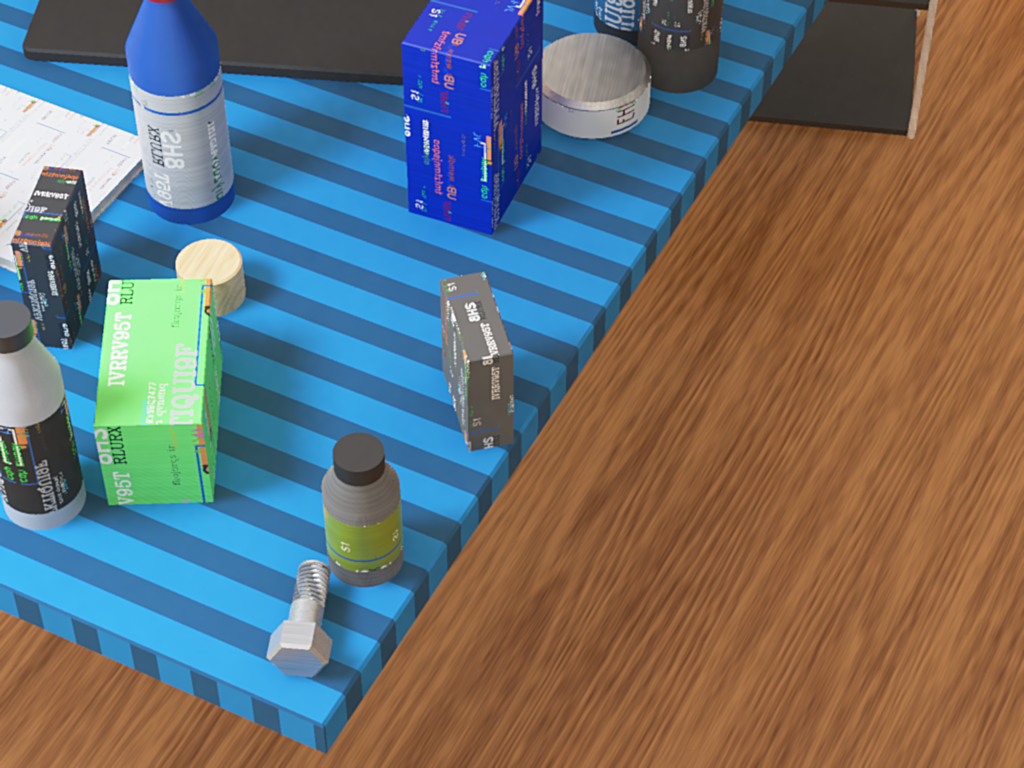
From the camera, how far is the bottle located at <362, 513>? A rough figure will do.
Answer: approx. 1.3 metres
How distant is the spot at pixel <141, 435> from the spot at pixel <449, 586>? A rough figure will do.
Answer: approx. 1.1 metres
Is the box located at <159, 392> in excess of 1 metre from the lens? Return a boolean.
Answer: true
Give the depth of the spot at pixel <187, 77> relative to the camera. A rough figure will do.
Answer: approx. 1.5 metres
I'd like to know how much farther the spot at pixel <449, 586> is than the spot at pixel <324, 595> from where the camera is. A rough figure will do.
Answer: approx. 1.1 metres
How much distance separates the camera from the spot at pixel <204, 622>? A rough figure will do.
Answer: approx. 1.4 metres
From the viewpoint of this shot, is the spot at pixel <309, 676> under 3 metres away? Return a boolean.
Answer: true
